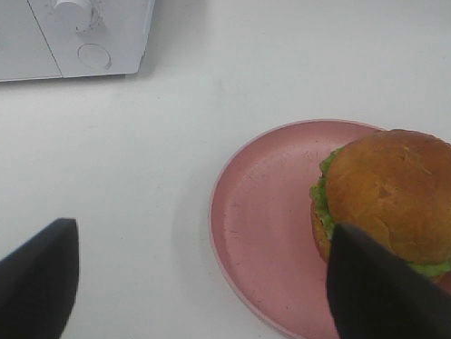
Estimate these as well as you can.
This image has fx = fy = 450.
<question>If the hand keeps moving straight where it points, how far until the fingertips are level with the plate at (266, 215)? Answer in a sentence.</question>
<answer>The approach-axis offset between the TCP and the plate at (266, 215) is 9.5 inches.</answer>
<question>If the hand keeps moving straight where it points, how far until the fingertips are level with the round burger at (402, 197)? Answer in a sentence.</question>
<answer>The approach-axis offset between the TCP and the round burger at (402, 197) is 5.8 inches.</answer>
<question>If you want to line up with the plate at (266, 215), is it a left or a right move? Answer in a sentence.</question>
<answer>The plate at (266, 215) is positioned to the gripper's right.</answer>
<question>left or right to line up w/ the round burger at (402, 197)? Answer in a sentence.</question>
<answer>To grasp the round burger at (402, 197), the jaws have to slide right.</answer>
